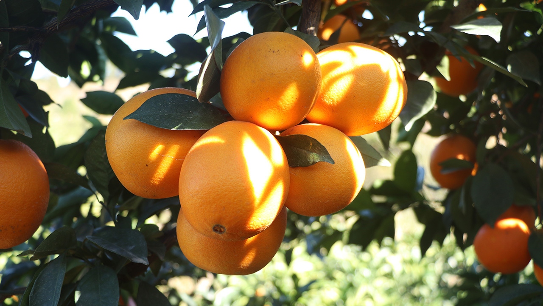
From the viewpoint of this photo, the dark green leaf at (177, 112) is 34.3 cm away.
From the viewpoint of this photo, point (327, 111) is 38.3 cm away.
From the viewpoint of this photo, point (370, 87) is 37.6 cm away.
